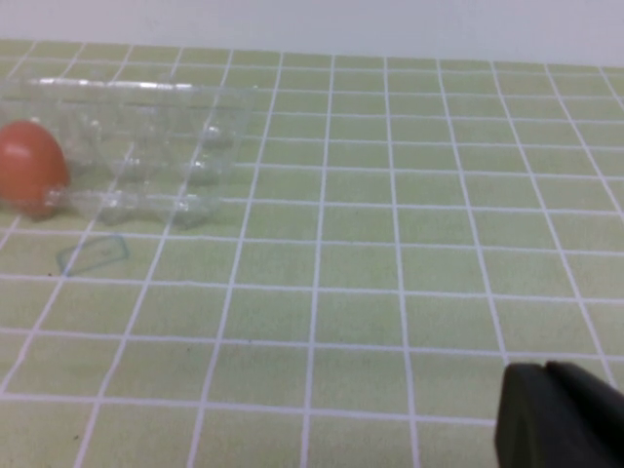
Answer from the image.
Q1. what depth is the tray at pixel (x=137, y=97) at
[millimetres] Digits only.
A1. 503

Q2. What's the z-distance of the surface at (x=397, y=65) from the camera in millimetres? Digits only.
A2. 558

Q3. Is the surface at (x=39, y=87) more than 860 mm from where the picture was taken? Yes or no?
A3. no

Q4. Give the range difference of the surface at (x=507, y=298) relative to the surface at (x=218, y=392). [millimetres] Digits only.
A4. 49

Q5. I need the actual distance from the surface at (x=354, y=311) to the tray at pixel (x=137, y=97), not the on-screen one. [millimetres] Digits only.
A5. 295

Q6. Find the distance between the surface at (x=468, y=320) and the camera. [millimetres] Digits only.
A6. 322

